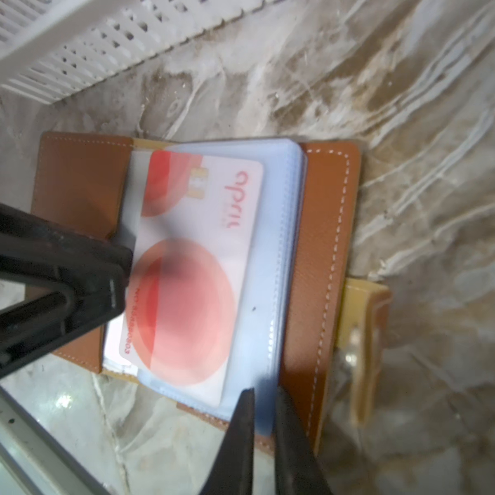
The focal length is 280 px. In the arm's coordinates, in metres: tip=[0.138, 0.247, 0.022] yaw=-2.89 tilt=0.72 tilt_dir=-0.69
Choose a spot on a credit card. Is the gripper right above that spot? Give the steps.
Credit card: pixel (194, 227)
Going straight down, the gripper lands at: (261, 404)
Gap right in the image ≈ -0.024 m
Gap up in the image ≈ 0.058 m
Image right, in the arm's axes = (cos(yaw), sin(yaw)) = (cos(-2.89), sin(-2.89)) = (-0.969, -0.249)
Image up, in the arm's axes = (-sin(yaw), cos(yaw)) = (0.249, -0.969)
Move = gap right × image right + gap up × image up = -0.024 × (-0.969, -0.249) + 0.058 × (0.249, -0.969) = (0.038, -0.050) m
Goal = tip + move = (0.138, 0.247) + (0.038, -0.050) = (0.176, 0.197) m
Distance to move = √(0.038² + (-0.050)²) = 0.063 m
Lined up (within 0.02 m)? 0.063 ≥ 0.02, so no
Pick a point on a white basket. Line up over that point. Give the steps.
White basket: pixel (38, 47)
Going straight down, the gripper lands at: (261, 404)
Gap right in the image ≈ -0.085 m
Gap up in the image ≈ 0.129 m
Image right, in the arm's axes = (cos(yaw), sin(yaw)) = (cos(-2.89), sin(-2.89)) = (-0.969, -0.249)
Image up, in the arm's axes = (-sin(yaw), cos(yaw)) = (0.249, -0.969)
Move = gap right × image right + gap up × image up = -0.085 × (-0.969, -0.249) + 0.129 × (0.249, -0.969) = (0.114, -0.104) m
Goal = tip + move = (0.138, 0.247) + (0.114, -0.104) = (0.252, 0.143) m
Distance to move = √(0.114² + (-0.104)²) = 0.154 m
Already lined up (within 0.02 m)? 0.154 ≥ 0.02, so no
